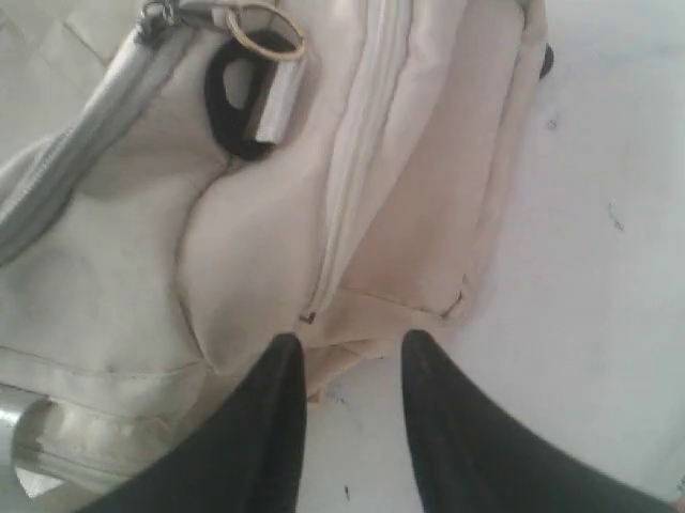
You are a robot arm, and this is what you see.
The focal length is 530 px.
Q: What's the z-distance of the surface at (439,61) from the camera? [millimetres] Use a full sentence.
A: The surface at (439,61) is at a depth of 196 millimetres.
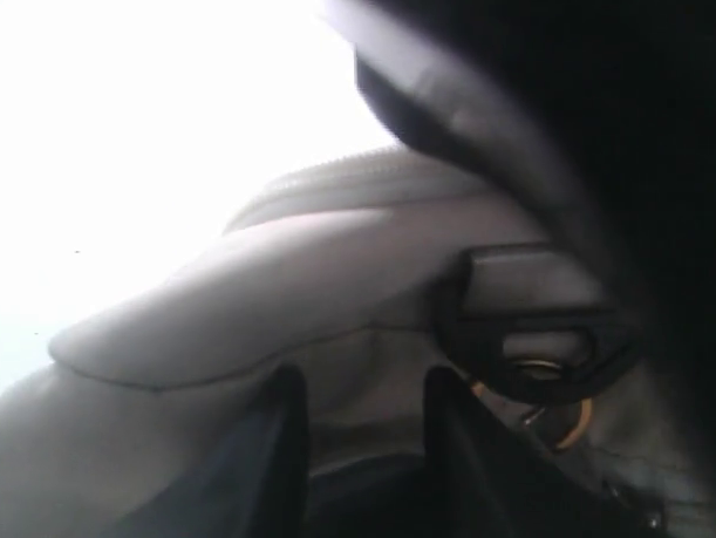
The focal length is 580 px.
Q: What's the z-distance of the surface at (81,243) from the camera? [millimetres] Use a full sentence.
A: The surface at (81,243) is at a depth of 338 millimetres.
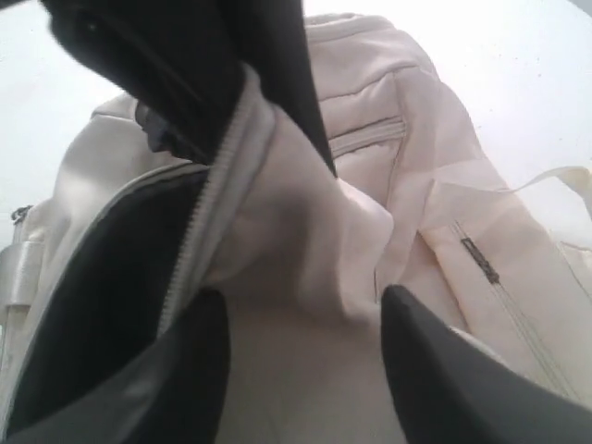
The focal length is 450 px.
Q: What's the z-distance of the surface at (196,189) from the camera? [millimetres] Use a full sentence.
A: The surface at (196,189) is at a depth of 296 millimetres.
